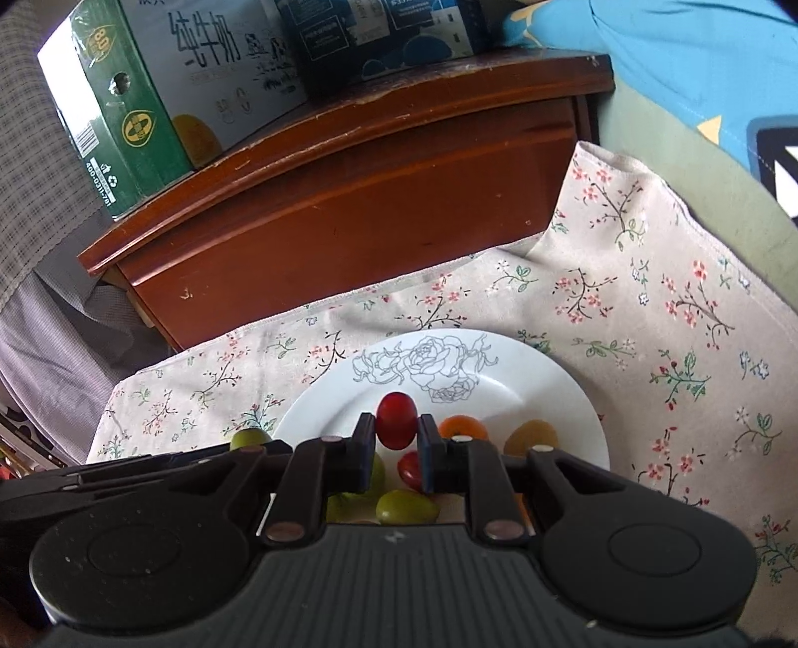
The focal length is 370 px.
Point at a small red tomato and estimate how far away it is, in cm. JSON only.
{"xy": [396, 420], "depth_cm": 13.5}
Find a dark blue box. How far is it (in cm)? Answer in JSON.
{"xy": [384, 35], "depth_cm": 33.5}
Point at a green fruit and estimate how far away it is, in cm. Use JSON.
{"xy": [407, 505], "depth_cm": 16.6}
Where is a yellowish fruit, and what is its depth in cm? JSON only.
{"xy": [531, 436], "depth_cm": 16.8}
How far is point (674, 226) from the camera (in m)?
0.164
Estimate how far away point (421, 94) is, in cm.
20.0
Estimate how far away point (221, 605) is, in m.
0.037
